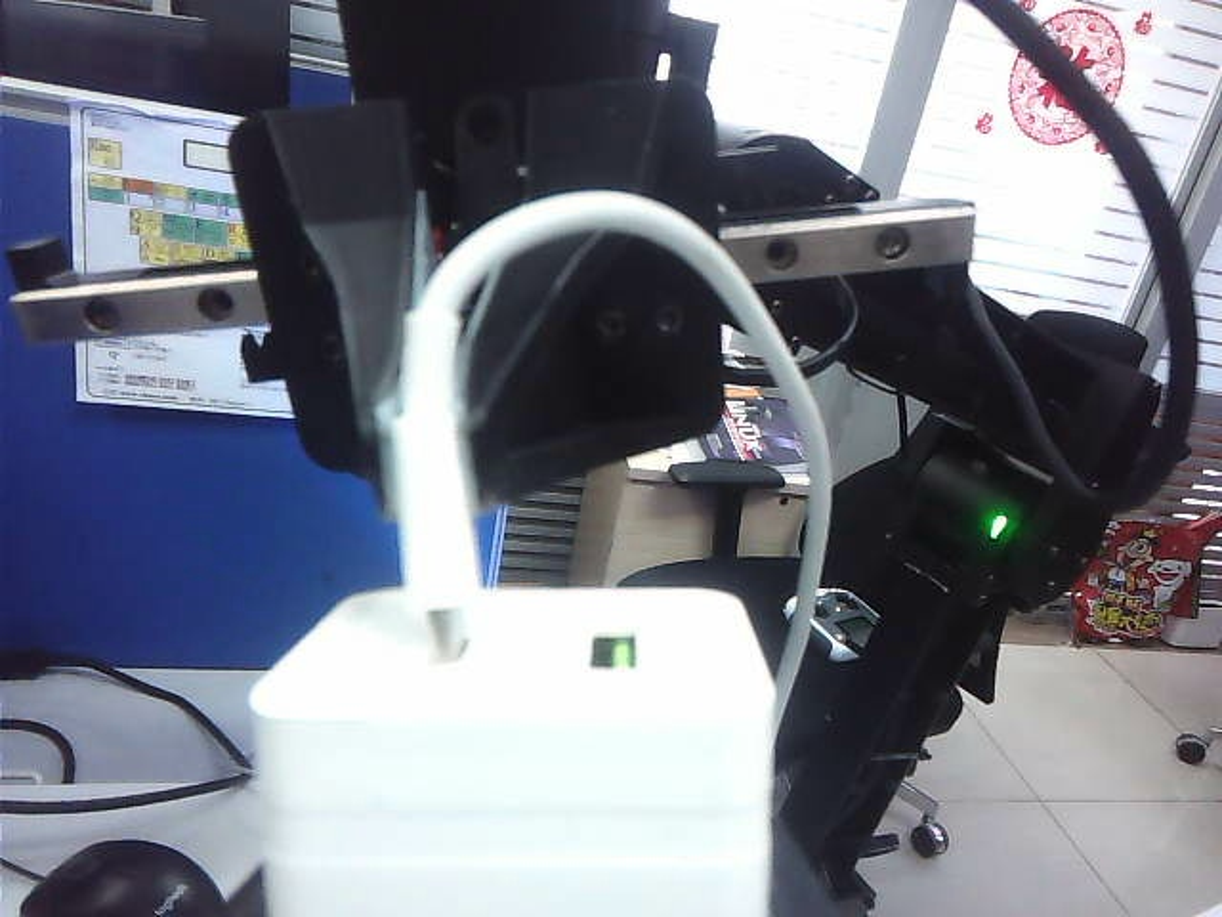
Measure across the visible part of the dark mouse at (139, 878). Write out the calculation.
Physical span ≈ 9.0 cm
Endpoints: (44, 878), (210, 878)
Span in the image = 210 - 44 = 166 px
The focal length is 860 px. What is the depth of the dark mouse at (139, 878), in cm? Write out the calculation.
Distance from the camera = focal length * physical span / span in the image = 860 * 9.0 / 166 = 46.6 cm
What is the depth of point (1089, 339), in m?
1.43
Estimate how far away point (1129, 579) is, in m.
2.45
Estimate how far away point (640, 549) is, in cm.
170.5
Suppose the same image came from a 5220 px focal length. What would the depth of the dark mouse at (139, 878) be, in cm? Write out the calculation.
Distance from the camera = focal length * physical span / span in the image = 5220 * 9.0 / 166 = 283.0 cm
